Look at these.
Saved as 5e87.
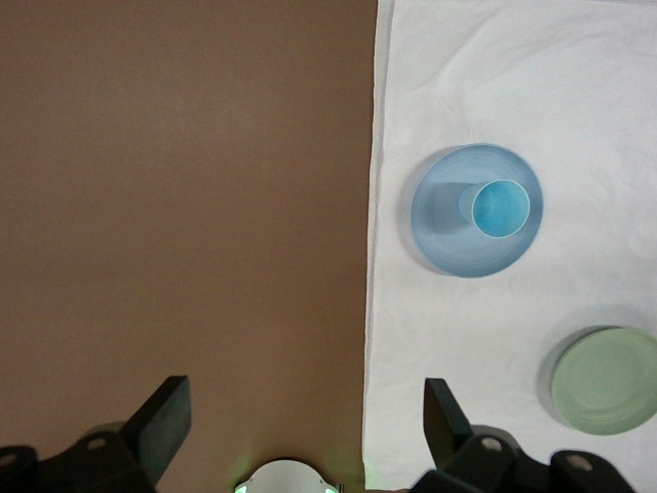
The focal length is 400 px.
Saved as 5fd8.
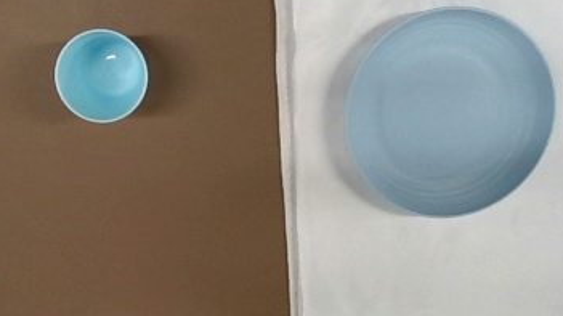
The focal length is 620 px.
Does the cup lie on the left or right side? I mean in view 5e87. right
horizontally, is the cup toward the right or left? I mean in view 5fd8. left
